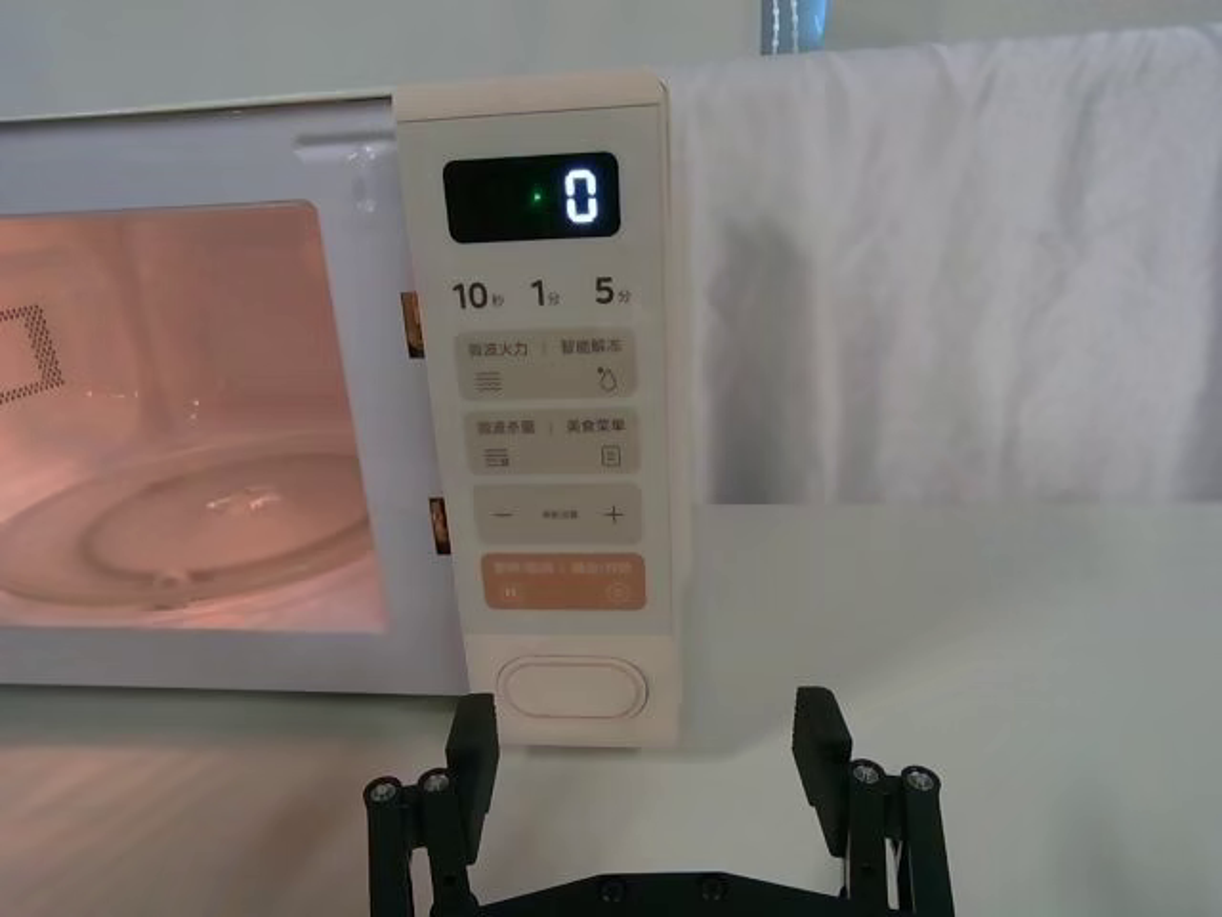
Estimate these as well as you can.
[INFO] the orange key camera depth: 27.0 cm
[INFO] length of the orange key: 5.8 cm
